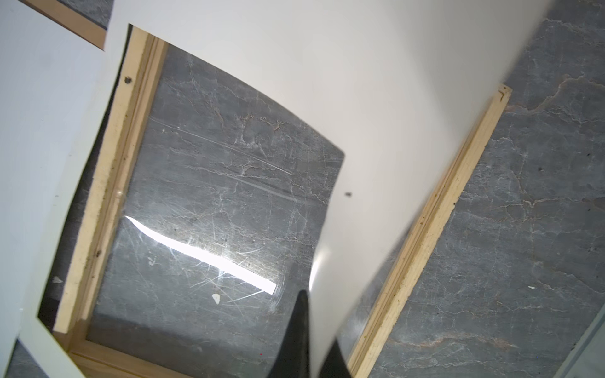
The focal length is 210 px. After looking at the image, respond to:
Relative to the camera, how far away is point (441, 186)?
22.2 centimetres

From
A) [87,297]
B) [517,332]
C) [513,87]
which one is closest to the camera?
[513,87]

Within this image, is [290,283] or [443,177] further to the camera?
[290,283]

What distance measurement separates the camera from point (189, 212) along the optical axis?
23.1cm

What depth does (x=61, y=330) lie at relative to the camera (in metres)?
0.231

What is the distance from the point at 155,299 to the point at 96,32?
0.864 feet

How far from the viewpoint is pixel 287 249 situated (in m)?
0.238

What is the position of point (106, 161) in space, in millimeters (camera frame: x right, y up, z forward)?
(-195, 17, 204)

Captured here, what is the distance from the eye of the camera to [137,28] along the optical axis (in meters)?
0.187

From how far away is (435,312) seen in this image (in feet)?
0.830

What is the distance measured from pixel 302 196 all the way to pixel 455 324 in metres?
0.234

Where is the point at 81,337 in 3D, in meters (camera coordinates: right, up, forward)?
(-0.264, -0.169, 0.247)

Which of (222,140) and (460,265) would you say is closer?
(222,140)

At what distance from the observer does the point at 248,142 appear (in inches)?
8.69

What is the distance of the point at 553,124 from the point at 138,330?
507 millimetres

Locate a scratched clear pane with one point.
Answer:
(213,196)

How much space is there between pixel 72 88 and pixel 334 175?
272 millimetres

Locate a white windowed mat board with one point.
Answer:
(377, 98)

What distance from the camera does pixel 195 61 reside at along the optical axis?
0.208m
